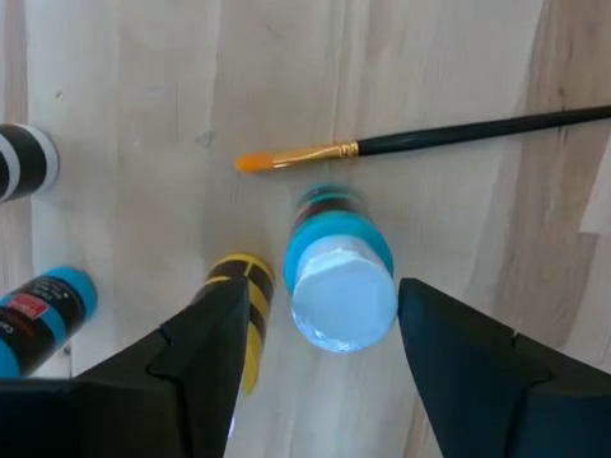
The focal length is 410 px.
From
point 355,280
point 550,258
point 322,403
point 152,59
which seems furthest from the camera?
point 322,403

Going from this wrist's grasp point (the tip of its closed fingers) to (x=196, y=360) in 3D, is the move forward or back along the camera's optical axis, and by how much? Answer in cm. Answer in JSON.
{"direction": "back", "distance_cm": 4.5}

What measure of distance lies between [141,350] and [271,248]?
0.139 m

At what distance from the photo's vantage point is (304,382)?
223mm

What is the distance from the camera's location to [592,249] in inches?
7.94

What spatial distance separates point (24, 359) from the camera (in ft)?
0.510

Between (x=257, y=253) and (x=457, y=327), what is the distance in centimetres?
13.8

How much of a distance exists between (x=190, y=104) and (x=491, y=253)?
6.29 inches

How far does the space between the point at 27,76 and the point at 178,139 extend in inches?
2.95

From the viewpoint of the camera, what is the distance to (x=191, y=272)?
0.208 m

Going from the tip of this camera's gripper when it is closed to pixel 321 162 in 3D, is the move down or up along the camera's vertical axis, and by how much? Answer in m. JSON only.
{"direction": "up", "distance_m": 0.051}

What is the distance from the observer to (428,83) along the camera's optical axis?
184 millimetres

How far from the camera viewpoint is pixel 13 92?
186mm

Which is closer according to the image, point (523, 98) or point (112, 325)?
point (523, 98)

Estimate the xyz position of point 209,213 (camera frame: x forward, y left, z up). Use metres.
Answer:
(0.200, 0.047, 0.008)

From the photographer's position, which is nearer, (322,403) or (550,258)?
(550,258)

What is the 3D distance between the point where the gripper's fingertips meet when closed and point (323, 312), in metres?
0.005

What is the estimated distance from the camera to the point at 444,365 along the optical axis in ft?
0.267

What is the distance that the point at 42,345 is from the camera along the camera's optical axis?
16.6cm

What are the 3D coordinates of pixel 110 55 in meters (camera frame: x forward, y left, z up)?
(0.182, 0.088, 0.078)

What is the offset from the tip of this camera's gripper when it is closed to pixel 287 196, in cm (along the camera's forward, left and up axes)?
(8.8, 1.5, 3.5)

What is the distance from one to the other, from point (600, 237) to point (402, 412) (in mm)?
133

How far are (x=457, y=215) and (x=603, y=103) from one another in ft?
0.254

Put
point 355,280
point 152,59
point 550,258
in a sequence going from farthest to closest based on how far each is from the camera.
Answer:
point 550,258, point 152,59, point 355,280

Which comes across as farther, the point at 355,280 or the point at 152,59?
the point at 152,59

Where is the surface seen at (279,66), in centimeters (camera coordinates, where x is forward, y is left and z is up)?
(18.3, 1.2, 7.2)

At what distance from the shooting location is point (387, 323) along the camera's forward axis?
10.5 cm
